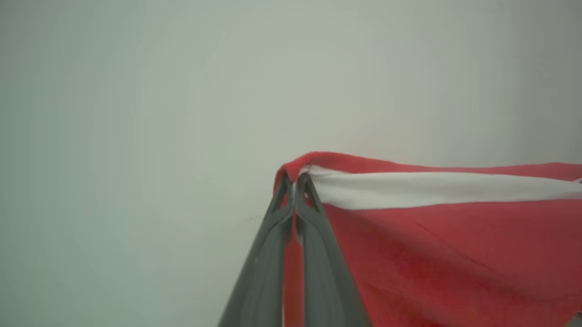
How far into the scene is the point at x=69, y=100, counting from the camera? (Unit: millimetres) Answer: Its depth is about 299 millimetres.
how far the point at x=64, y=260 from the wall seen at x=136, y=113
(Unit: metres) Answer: 0.229 metres or so.
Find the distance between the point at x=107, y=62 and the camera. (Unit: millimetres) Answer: 311 millimetres, roughly.
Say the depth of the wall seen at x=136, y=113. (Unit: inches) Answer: Roughly 12.8 inches.
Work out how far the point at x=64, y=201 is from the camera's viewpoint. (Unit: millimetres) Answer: Roughly 290 millimetres.
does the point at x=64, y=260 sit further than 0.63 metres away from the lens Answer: No.
